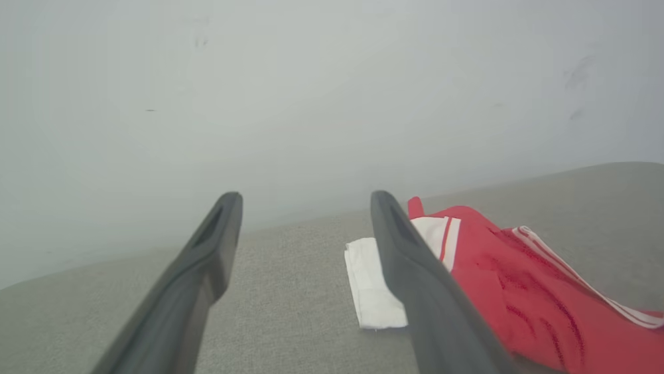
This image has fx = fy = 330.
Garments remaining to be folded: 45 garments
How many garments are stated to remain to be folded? 45 garments
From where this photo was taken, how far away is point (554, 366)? 9.0 inches
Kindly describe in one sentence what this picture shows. The picture shows two dark gripper fingers in front of a grey fabric-like surface, on which a red and white garment lies crumpled against the backdrop of a pale wall.
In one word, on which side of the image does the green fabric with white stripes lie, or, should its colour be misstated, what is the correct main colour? Red
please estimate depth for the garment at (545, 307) 9.7 inches
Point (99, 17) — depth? 18.0 inches
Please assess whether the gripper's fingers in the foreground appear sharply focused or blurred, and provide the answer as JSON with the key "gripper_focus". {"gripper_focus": "blurred"}
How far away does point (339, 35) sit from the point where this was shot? 21.5 inches
